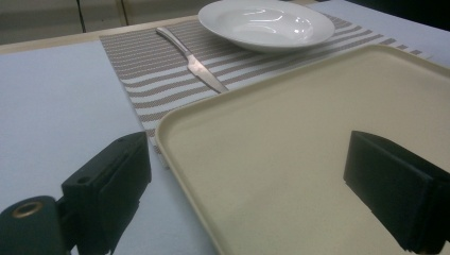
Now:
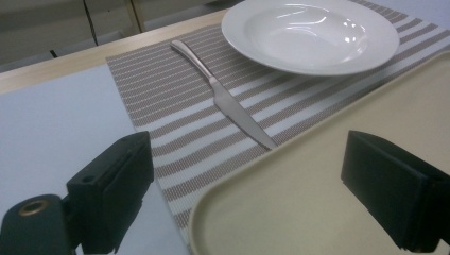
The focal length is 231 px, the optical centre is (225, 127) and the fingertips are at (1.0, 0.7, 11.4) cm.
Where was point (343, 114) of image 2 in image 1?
[289, 74]
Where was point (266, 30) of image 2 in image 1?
[236, 23]
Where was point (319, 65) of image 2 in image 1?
[275, 43]
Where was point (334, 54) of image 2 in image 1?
[287, 40]
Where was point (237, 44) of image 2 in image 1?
[208, 25]
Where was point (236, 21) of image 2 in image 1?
[211, 13]
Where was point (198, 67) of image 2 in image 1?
[177, 46]
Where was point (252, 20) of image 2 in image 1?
[224, 15]
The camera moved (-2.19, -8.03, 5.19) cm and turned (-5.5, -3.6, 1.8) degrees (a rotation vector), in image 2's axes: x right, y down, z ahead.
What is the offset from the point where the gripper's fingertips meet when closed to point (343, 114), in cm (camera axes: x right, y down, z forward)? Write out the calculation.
In image 1: (289, 74)
Lens distortion: small
Without the rotation = (289, 74) rotated by (5.5, 3.6, -1.8) degrees = (305, 46)
Shift in y = 46 - 114 = -68 px
Pixels from centre = 46 - 127 = -81 px
Depth = (focal length * move down - pixels from centre * move ahead) / shift = (231 * (-8.03) - (-81) * 5.19) / (-68) = (-1854.93 - (-420.39)) / (-68) = -1434.54 / (-68) = 21.1 cm
Right of the camera = (x - centre x) * depth / focal length = (343 - 225) * 21.1 / 231 = 10.8 cm
Down from the camera = (y - centre y) * depth / focal length = (114 - 127) * 21.1 / 231 = -1.2 cm
From the fingertips = (right, down, depth) - fingertips = (10.8, -1.2, 21.1) - (1.0, 0.7, 11.4) = (9.8, -1.9, 9.7) cm
Between the fingers? no
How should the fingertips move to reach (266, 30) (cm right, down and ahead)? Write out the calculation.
In image 1: (236, 23)
Lens distortion: small
Without the rotation = (236, 23) rotated by (5.5, 3.6, -1.8) degrees = (248, -6)
Shift in y = -6 - 30 = -36 px
Pixels from centre = -6 - 127 = -133 px
Depth = (focal length * move down - pixels from centre * move ahead) / shift = (231 * (-8.03) - (-133) * 5.19) / (-36) = (-1854.93 - (-690.27)) / (-36) = -1164.66 / (-36) = 32.4 cm
Right of the camera = (x - centre x) * depth / focal length = (266 - 225) * 32.4 / 231 = 5.8 cm
Down from the camera = (y - centre y) * depth / focal length = (30 - 127) * 32.4 / 231 = -13.6 cm
From the fingertips = (right, down, depth) - fingertips = (5.8, -13.6, 32.4) - (1.0, 0.7, 11.4) = (4.8, -14.3, 21.0) cm
Between the fingers? no
